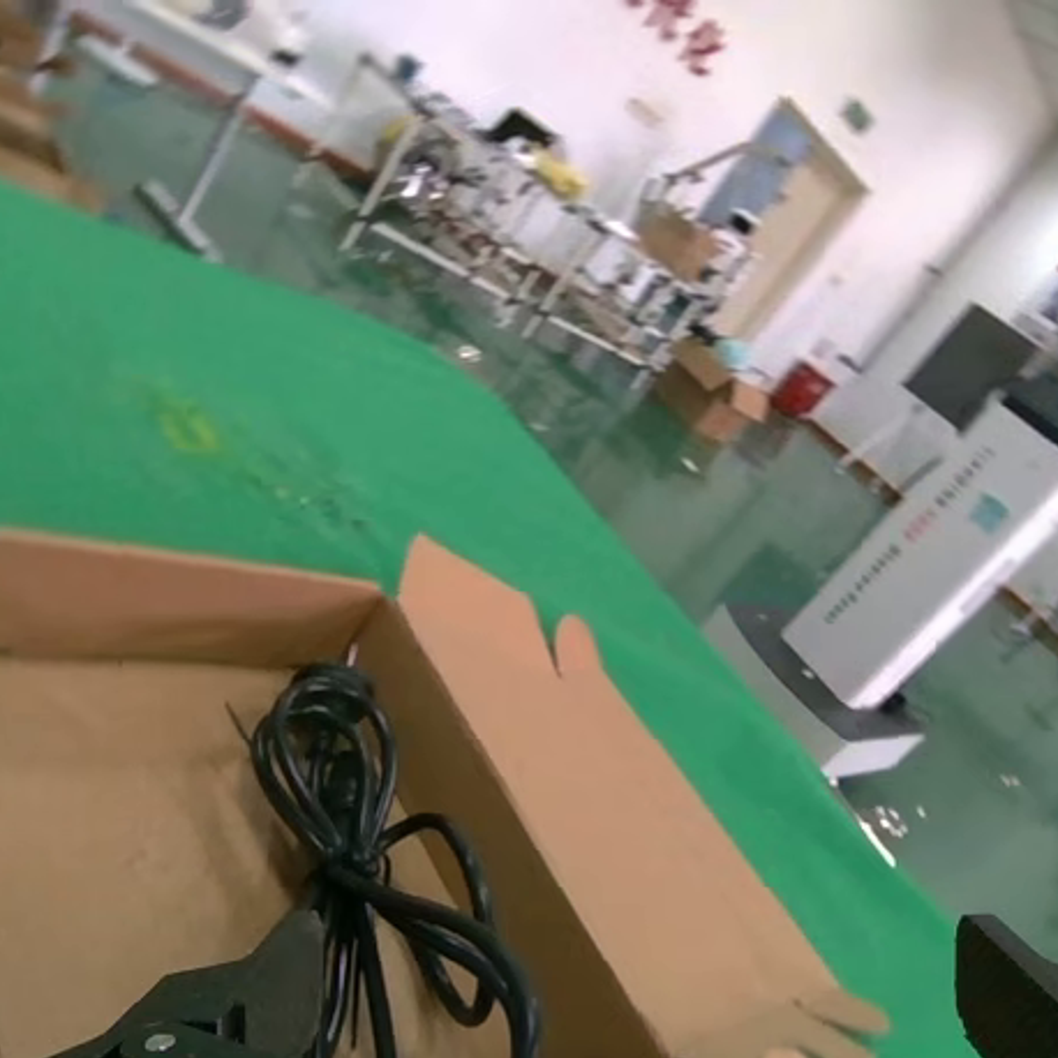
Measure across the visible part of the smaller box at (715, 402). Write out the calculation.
Physical size ≈ 59.5 cm
Endpoints: (670, 365), (745, 426)
Size in pixels = √((745 − 670)² + (426 − 365)²) = 97 px
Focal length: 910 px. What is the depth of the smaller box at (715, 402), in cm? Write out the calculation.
Distance from the camera = focal length × physical size / size in pixels = 910 × 59.5 / 97 = 558.2 cm
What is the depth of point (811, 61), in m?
5.652
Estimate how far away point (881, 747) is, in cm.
239.2
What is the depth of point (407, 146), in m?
4.621
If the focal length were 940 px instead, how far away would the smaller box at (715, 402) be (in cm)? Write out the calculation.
Distance from the camera = focal length × physical size / size in pixels = 940 × 59.5 / 97 = 576.6 cm
